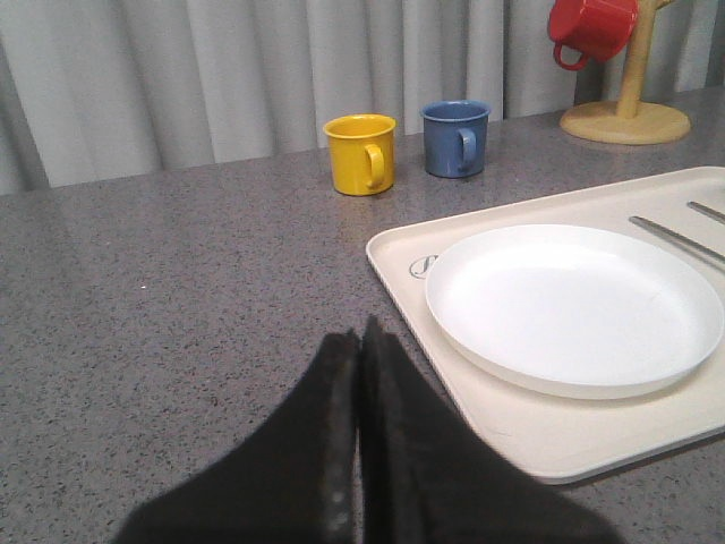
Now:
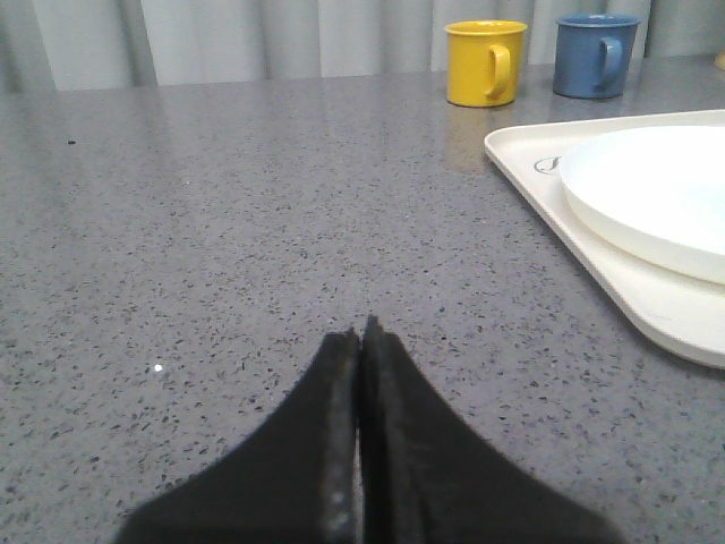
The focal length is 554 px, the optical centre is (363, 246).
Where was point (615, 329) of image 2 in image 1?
hidden
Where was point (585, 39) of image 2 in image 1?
[445, 130]
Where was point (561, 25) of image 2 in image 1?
[425, 118]
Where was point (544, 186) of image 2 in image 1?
[417, 295]
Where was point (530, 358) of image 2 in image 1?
hidden
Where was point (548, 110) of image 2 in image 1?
[422, 195]
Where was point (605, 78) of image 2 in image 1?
[466, 163]
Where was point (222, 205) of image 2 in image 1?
[133, 348]
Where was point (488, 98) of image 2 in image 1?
[370, 188]
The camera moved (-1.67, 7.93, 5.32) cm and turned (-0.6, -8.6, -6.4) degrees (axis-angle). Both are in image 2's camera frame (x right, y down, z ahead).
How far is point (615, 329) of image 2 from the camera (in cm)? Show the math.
In image 1: hidden, so can't triangulate
Estimated depth ≈ 23.1 cm
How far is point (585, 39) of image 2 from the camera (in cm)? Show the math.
In image 1: (445, 130)
Lens distortion: small
Corrected for the turn = (445, 130) rotated by (0.6, 8.6, 6.4) degrees = (546, 135)
Disparity in y = 135 − 39 = 96 px
Pixels from centre = 135 − 246 = -111 px
Depth = (focal length × move down − pixels from centre × move ahead) / disparity = (554 × 7.93 − (-111) × 5.32) / 96 = (4393.22 − (-590.52)) / 96 = 4983.74 / 96 = 51.9 cm
